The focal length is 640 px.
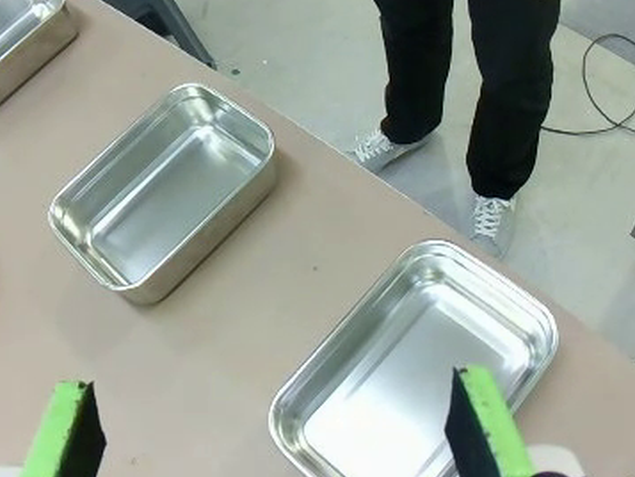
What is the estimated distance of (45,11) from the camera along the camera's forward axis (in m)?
0.700

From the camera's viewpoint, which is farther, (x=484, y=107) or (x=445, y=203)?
(x=445, y=203)

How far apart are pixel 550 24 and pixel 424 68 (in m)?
0.386

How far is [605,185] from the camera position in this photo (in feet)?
4.833

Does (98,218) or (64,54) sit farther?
(64,54)

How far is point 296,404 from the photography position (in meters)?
0.431

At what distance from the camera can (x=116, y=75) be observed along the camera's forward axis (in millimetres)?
647

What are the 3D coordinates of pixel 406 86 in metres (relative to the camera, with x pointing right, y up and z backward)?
(0.200, 0.332, -1.385)

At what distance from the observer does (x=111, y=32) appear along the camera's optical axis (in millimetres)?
680

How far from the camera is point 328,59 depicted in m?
1.807

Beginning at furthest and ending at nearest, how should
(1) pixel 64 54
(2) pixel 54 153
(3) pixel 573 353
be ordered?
(1) pixel 64 54 > (2) pixel 54 153 > (3) pixel 573 353

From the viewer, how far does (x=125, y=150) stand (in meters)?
0.547

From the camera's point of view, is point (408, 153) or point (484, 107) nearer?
point (484, 107)

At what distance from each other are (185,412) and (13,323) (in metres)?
0.191

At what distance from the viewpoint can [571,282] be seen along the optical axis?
1387 mm

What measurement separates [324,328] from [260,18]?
1.638 meters

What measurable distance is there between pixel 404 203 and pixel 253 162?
0.455 feet

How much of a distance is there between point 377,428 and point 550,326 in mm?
142

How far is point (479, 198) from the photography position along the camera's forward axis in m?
1.430

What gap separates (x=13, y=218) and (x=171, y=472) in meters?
0.304

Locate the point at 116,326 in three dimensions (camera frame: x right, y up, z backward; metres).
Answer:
(-0.167, -0.075, -0.515)

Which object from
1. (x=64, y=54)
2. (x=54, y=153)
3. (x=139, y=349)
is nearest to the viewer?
(x=139, y=349)

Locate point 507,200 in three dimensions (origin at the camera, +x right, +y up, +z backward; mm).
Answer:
(439, 85, -1438)
